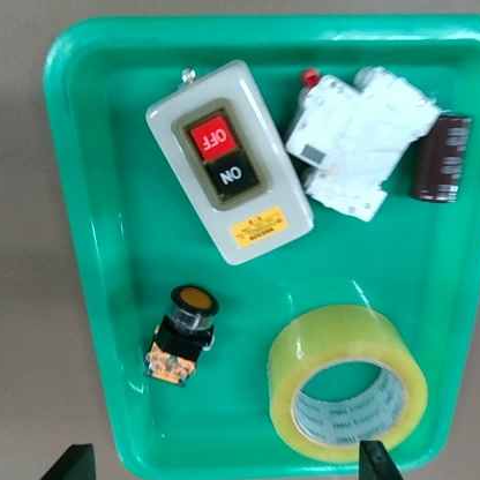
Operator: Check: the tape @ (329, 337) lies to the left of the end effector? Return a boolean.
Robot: false
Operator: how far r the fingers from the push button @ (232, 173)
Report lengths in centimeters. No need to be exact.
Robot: 14 cm from the fingertips.
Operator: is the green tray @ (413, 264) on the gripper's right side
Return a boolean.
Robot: true
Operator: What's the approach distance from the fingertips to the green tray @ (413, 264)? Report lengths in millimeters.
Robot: That'd be 161 mm.
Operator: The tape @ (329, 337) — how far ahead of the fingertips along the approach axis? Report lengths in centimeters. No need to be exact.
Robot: Something like 14 cm.
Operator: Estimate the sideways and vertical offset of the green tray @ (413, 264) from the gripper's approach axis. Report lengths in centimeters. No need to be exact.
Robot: You'd move 12 cm right and 6 cm up.
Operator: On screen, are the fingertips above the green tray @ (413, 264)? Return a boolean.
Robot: False.
